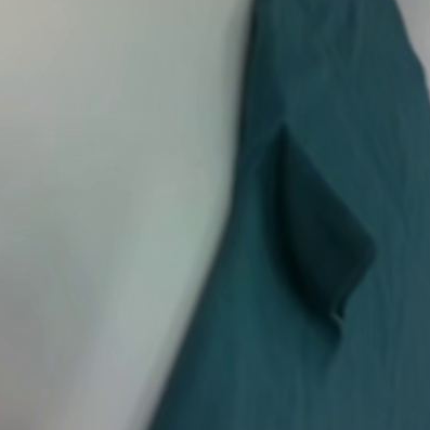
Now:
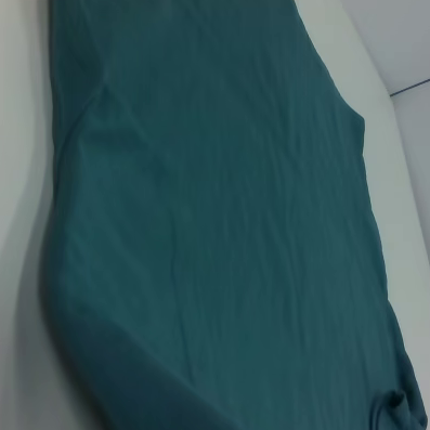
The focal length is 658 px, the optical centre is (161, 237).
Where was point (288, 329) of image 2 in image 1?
[383, 367]
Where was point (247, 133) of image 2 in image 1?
[371, 187]
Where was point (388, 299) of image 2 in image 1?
out of view
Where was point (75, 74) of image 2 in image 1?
[257, 115]
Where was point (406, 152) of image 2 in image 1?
out of view
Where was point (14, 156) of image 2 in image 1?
[211, 174]
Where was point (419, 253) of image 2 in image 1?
out of view
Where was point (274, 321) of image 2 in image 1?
[372, 356]
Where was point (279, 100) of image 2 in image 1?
[401, 161]
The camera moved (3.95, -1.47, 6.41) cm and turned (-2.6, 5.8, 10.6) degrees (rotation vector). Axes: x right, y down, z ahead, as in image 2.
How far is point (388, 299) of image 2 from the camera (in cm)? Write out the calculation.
Match in image 1: out of view, so can't triangulate
Estimated depth ≈ 69.5 cm
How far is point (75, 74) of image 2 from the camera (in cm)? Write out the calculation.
Match in image 1: (257, 115)
Lens distortion: small
Corrected for the turn = (257, 115) rotated by (2.6, -5.8, -10.6) degrees = (164, 76)
Parallax in x = 164 - 75 = 89 px
Pixels from centre = 164 - 161 = 3 px
Depth = (focal length · move right - pixels from centre · move ahead) / parallax = (658 · 3.95 - 3 · 6.41) / 89 = (2599.1 - 19.23) / 89 = 2579.87 / 89 = 29.0 cm
